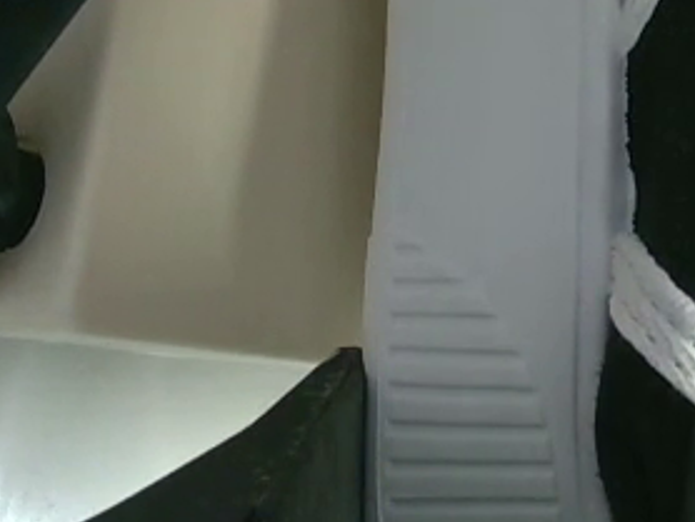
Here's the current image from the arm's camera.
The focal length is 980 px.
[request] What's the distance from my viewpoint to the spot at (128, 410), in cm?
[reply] Around 16.2 centimeters.
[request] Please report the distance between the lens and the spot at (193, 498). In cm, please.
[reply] The depth is 9.3 centimeters.
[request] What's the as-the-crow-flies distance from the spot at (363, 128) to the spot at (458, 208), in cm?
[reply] About 4.4 centimeters.
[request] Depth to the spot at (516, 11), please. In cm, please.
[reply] The depth is 11.9 centimeters.
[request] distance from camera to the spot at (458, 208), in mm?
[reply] Approximately 120 millimeters.
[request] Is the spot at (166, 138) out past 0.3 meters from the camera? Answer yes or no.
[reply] No
